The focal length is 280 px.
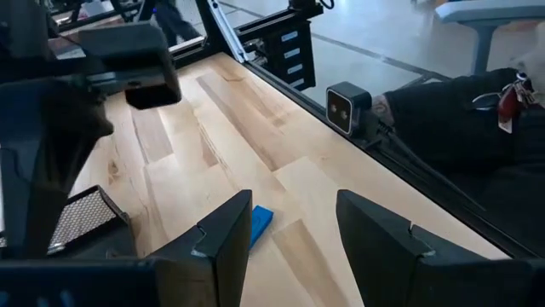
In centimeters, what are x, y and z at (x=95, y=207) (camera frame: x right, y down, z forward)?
(-17.3, 5.0, 26.6)

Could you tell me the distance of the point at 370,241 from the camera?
0.079 meters

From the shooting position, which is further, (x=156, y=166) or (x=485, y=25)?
(x=485, y=25)

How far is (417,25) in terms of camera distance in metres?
2.735

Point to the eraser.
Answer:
[260,223]

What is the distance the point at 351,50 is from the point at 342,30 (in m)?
0.575

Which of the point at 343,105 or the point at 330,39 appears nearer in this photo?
the point at 343,105

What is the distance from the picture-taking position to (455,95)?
0.512 meters

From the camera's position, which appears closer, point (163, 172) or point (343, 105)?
point (343, 105)

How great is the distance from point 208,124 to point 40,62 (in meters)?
0.279

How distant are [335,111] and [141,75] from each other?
0.725ft

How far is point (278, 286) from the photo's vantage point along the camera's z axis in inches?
8.29

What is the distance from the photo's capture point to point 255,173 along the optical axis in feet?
1.016

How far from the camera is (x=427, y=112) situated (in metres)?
0.510

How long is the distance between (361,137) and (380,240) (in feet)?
0.798

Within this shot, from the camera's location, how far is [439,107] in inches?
20.03

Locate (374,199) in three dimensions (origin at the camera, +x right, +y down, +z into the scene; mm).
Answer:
(91, 40, 252)

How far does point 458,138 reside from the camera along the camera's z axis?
0.479m
